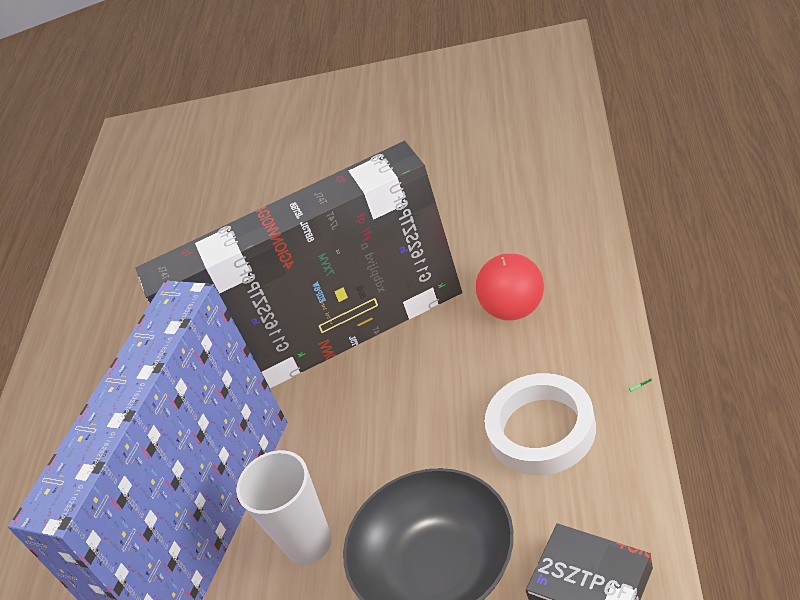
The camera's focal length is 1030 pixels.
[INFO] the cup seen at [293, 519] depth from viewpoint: 91 centimeters
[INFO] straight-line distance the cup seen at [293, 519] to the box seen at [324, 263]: 28 centimeters
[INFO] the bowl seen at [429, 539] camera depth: 95 centimeters
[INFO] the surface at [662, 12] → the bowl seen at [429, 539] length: 242 centimeters
